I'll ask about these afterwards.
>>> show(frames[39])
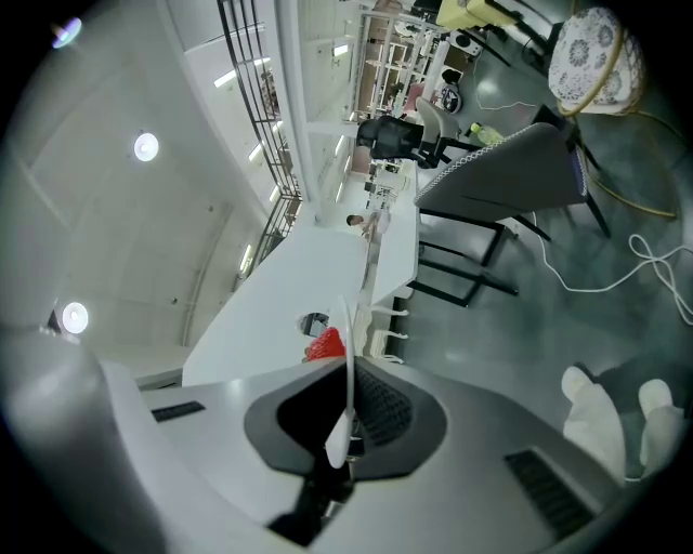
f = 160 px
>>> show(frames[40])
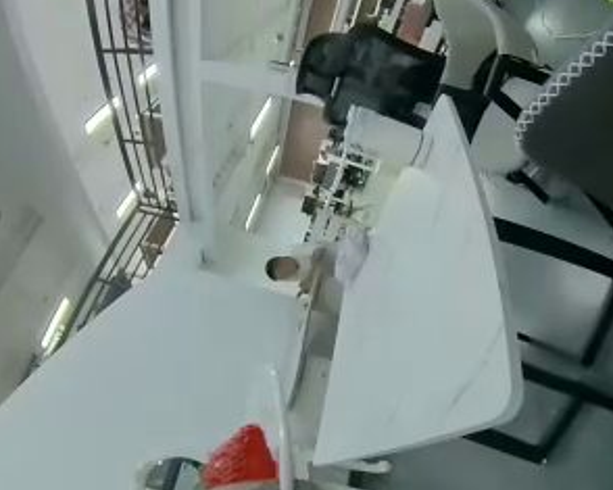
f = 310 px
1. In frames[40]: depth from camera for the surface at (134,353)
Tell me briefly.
The camera depth at the surface at (134,353) is 2.12 m.
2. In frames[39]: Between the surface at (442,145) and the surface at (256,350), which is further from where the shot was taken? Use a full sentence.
Given the surface at (256,350) and the surface at (442,145), the farther one from the lens is the surface at (256,350).
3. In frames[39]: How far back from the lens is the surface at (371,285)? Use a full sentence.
Judging by eye, the surface at (371,285) is 2.29 m from the camera.
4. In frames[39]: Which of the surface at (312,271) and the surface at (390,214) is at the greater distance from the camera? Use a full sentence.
Of the pair the surface at (312,271) and the surface at (390,214), the one farther out is the surface at (312,271).
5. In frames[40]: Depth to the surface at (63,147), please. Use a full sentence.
From the lens, the surface at (63,147) is about 4.42 m away.
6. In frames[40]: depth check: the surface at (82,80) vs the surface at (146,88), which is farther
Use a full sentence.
Of the surface at (82,80) and the surface at (146,88), the more distant from the viewpoint is the surface at (82,80).
